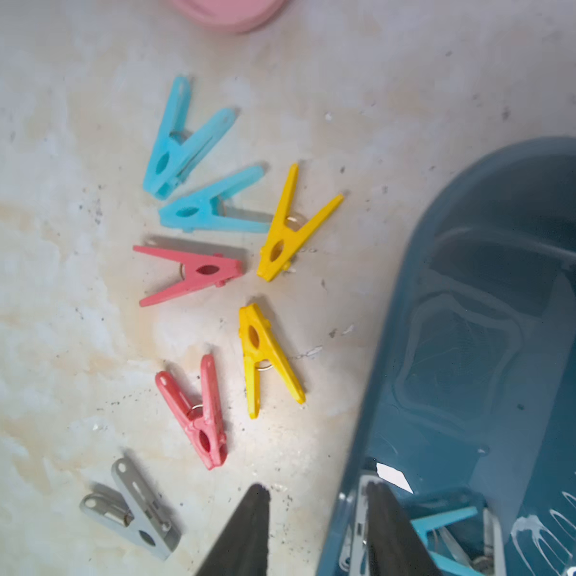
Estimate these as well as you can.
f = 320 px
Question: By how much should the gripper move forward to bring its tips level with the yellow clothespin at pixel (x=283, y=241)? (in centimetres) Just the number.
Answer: 9.4

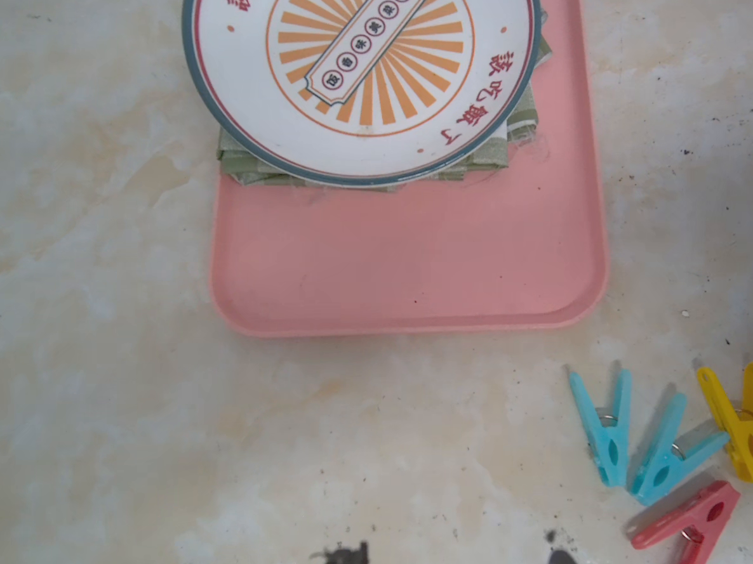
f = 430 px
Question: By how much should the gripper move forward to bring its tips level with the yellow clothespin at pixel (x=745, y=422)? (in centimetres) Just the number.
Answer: 10.3

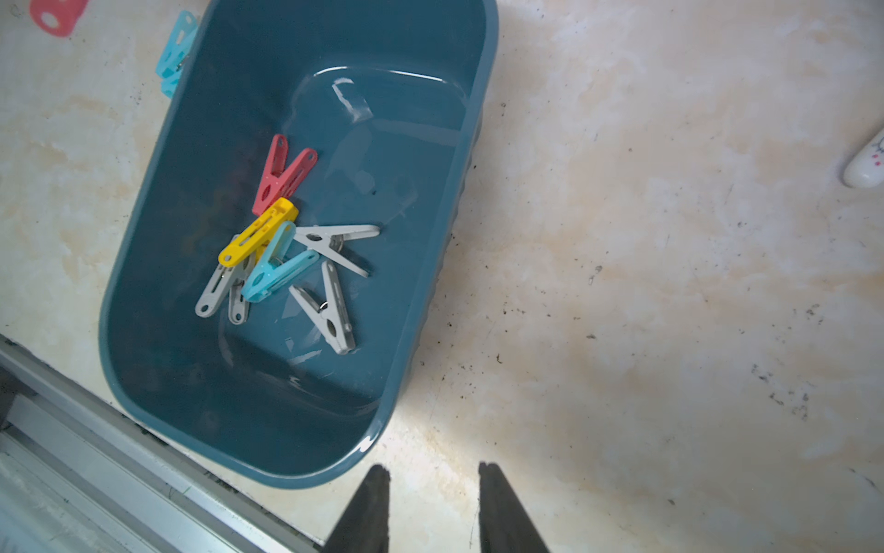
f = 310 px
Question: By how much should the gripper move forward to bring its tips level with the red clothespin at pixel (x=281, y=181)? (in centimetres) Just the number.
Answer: 15.3

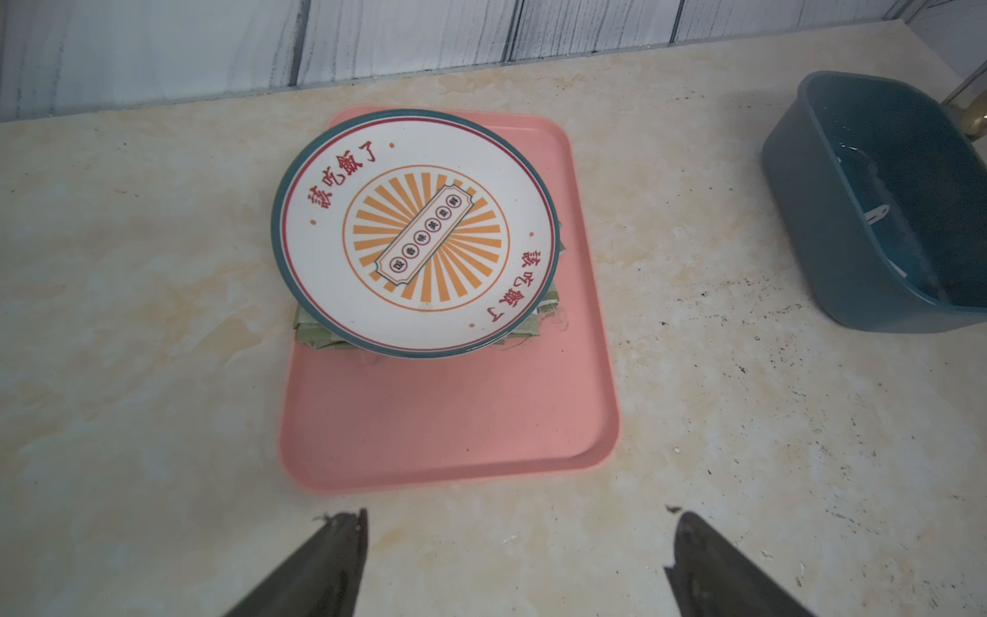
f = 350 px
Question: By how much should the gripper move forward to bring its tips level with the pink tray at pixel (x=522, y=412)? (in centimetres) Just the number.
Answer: 12.5

